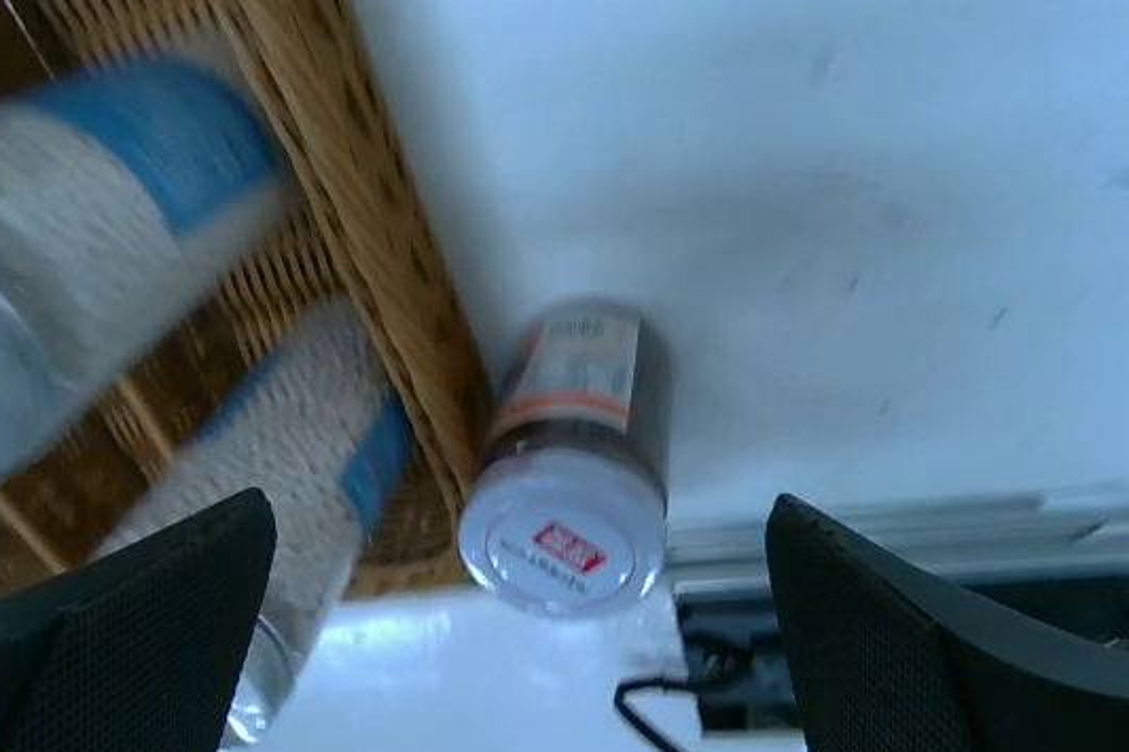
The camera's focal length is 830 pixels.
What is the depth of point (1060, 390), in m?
0.296
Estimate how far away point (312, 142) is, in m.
0.210
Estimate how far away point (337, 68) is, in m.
0.232
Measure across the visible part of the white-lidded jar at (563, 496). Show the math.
Real size ≈ 11.1 cm
Endpoints: (560, 617), (570, 306)
Size in pixels = √((570 − 560)² + (617 − 306)²) = 311 px
